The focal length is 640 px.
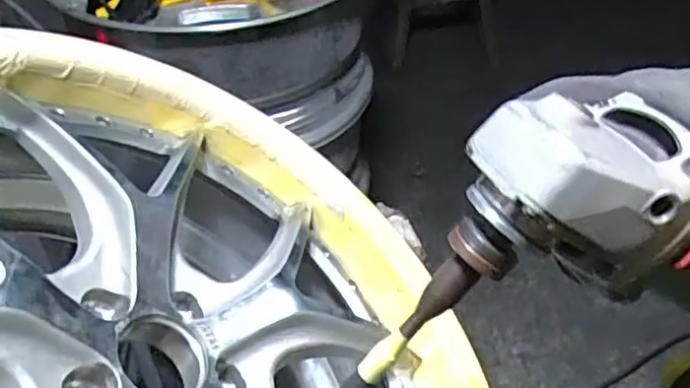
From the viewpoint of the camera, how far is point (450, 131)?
5.829 feet

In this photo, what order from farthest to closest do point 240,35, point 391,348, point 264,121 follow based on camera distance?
point 240,35
point 264,121
point 391,348

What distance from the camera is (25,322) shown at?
1.116 feet

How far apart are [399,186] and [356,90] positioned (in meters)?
0.766

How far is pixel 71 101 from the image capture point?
1.657 ft

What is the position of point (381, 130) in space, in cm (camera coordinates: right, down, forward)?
(9.5, -16.5, 165.6)

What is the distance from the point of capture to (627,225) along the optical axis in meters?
0.254

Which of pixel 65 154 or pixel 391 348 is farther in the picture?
pixel 65 154

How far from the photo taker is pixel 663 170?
0.262 m

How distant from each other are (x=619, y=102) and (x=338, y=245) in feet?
1.099

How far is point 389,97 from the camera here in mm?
1656

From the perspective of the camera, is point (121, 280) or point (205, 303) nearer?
point (121, 280)

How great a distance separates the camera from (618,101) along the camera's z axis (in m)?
0.296

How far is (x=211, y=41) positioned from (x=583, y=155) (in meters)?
0.625

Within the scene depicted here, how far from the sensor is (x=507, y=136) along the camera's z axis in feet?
0.849

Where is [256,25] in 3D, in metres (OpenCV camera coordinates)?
(-0.108, -0.208, 0.775)

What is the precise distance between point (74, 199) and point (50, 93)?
0.110 metres

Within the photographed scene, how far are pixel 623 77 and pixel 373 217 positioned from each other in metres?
0.307

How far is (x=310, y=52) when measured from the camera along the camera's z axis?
2.828 ft

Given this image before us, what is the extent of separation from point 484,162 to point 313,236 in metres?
0.355

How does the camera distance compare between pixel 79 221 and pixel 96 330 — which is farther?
pixel 79 221

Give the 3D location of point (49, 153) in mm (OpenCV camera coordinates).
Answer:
(-208, -29, 443)

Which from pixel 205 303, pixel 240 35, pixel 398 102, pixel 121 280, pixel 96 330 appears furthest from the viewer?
pixel 398 102
